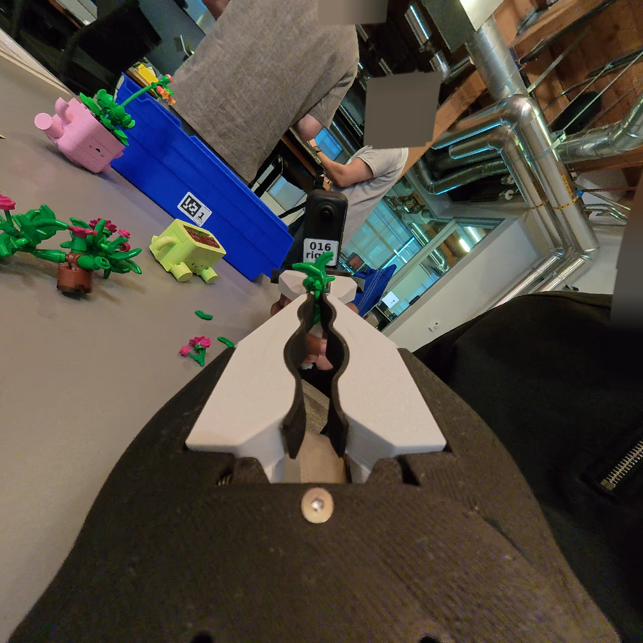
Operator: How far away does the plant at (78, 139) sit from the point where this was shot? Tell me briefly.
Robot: 27.3 cm or so.
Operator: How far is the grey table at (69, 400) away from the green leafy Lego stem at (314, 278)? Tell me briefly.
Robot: About 12.7 cm.
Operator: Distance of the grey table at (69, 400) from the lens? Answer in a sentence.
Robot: I'd estimate 12.0 cm.
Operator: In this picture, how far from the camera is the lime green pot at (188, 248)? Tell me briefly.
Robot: 26.4 cm from the camera.
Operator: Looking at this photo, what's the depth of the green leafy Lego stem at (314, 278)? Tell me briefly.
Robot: 15.0 cm from the camera.
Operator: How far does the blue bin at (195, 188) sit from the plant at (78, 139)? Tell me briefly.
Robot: 13.1 cm
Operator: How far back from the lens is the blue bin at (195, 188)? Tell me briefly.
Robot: Close to 38.6 cm.
